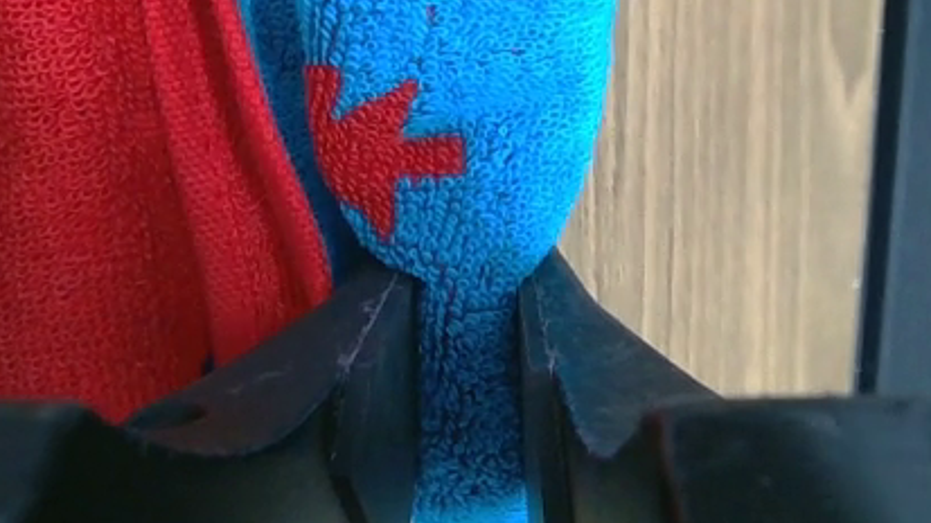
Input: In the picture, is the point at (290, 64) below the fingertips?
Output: No
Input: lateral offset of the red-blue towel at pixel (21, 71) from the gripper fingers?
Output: Left: 5.5 centimetres
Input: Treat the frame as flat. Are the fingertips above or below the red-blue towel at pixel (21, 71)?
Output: Below
